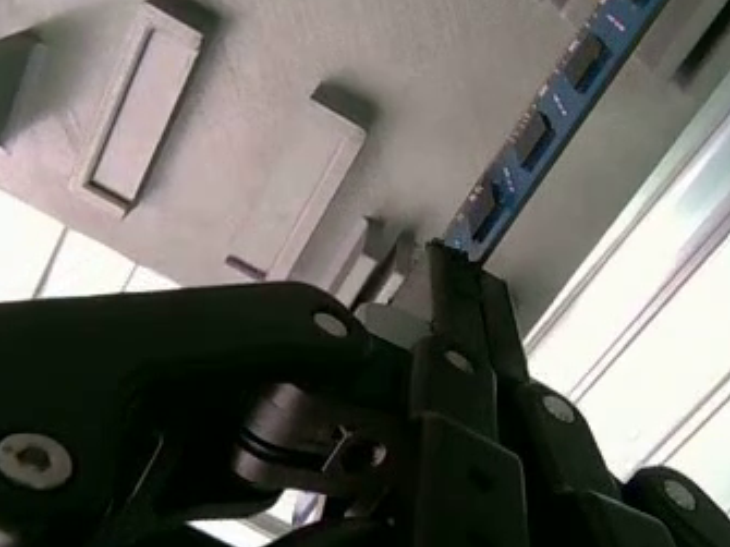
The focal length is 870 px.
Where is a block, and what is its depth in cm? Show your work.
Location: (162, 46)
Endpoints: (107, 90), (174, 117)
Size in pixels = √((174 - 107)² + (117 - 90)²) = 72 px
Actual size ≈ 1.8 cm
Distance from the camera = focal length × actual size / size in pixels = 870 × 1.8 / 72 = 21.8 cm
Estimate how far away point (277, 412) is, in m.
0.106
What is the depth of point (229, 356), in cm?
9.7
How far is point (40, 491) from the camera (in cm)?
6.9
